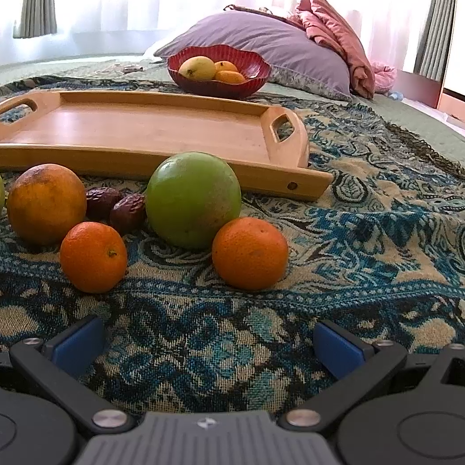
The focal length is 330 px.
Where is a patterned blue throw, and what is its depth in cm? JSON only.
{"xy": [390, 236], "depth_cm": 20.8}
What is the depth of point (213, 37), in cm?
96.2
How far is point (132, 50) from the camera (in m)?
1.577
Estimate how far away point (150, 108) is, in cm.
43.6
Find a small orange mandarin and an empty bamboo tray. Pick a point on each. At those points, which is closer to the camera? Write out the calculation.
Small orange mandarin: pixel (250, 253), depth ≈ 16.1 cm
Empty bamboo tray: pixel (132, 126), depth ≈ 35.9 cm
Comparison: 16.1 < 35.9
Closer to the camera: small orange mandarin
